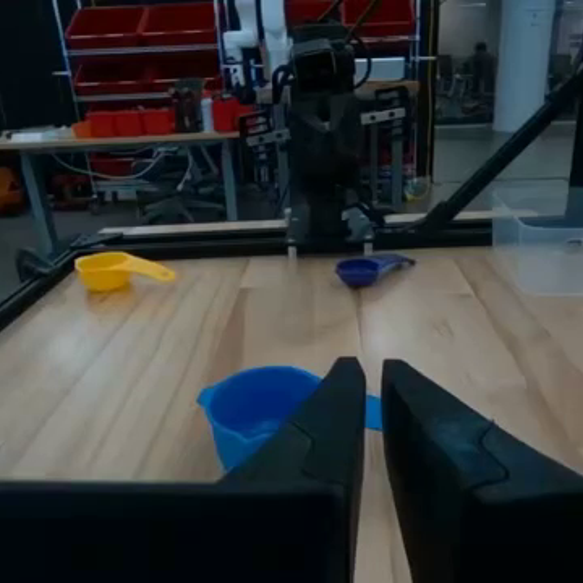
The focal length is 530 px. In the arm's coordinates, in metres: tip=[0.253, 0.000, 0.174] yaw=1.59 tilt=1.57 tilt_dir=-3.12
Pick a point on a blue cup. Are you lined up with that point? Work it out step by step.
Blue cup: at (258, 410)
Where the gripper would land if lowered straight down: below the image
Gap right in the image: about -0.072 m
Gap up in the image: about 0.234 m
Image right, in the arm's axes = (cos(yaw), sin(yaw)) = (cos(1.59), sin(1.59)) = (-0.019, 1.000)
Image up, in the arm's axes = (-sin(yaw), cos(yaw)) = (-1.000, -0.019)
Move = gap right * image right + gap up * image up = -0.072 * (-0.019, 1.000) + 0.234 * (-1.000, -0.019) = (-0.233, -0.076) m
New position = tip + move = (0.253, 0.000) + (-0.233, -0.076) = (0.020, -0.076) m
Length of the move = sqrt((-0.233)^2 + (-0.076)^2) = 0.245 m
Lined up (within 0.02 m)? 0.245 >= 0.02, so no
